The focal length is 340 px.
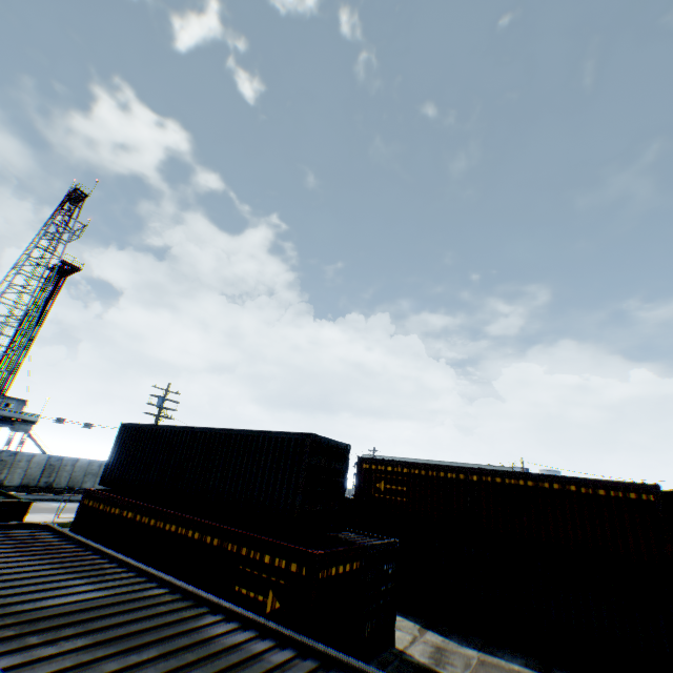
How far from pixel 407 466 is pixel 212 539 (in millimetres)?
9921

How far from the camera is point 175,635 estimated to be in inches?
148

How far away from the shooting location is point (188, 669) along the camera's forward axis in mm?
3193

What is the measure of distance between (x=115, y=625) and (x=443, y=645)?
40.3 ft

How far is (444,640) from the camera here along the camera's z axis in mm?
11875

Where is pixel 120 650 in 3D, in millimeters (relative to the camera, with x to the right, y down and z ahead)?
(-2127, 3090, 3312)

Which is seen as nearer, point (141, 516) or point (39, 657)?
point (39, 657)

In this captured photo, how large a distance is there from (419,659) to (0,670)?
1176cm

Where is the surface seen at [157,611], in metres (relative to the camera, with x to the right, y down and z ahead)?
(-2.26, 3.46, 4.23)

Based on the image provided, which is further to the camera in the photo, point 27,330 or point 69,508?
point 27,330

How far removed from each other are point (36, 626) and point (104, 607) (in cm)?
80

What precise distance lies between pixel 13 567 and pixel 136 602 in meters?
2.32

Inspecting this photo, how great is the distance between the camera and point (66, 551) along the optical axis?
610 cm

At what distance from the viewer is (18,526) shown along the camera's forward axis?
7.12 m

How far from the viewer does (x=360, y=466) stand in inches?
711

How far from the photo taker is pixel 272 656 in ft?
11.7

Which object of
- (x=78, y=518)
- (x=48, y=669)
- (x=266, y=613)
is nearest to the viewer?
(x=48, y=669)

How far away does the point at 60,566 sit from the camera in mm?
5316

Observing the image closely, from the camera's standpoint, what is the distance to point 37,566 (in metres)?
5.18

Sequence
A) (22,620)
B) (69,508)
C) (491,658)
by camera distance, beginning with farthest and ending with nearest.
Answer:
(69,508)
(491,658)
(22,620)

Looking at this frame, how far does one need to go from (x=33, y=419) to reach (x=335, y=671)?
4516 cm

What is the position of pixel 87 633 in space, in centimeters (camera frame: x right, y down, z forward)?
(-263, 315, 356)
